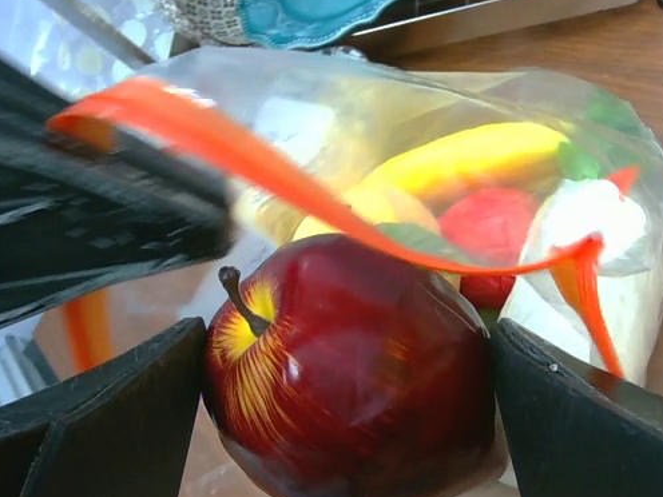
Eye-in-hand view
Operator: Can you measure the point at (516,39) to the point at (513,374), in inches? Tell me briefly.
Robot: Best guess: 11.4 in.
Operator: Distance of the point at (60,229) from the lens, in inches? Tell me briefly.
Robot: About 4.2 in from the camera.
Operator: Now determine: the point at (516,39) or the point at (321,302), which is farther from the camera? Tell me briefly.
Robot: The more distant is the point at (516,39).
Operator: Next: the point at (415,39) or the point at (513,374), which is closer to the camera? Tell me briefly.
Robot: I'd say the point at (513,374).
Operator: What distance separates the point at (321,302) from the point at (60,229), in inches? Tell me briefly.
Robot: 2.2 in
Operator: I need to know: is the point at (71,140) over 8 in from the camera? (yes/no)
Robot: No
Operator: Please report the distance between the lens and the point at (591,47). In inches, please. Tell me briefly.
Robot: I'd estimate 12.2 in.
Operator: Distance from the point at (415,39) to the point at (71,140), in inches? Tell me briefly.
Robot: That's roughly 11.6 in.
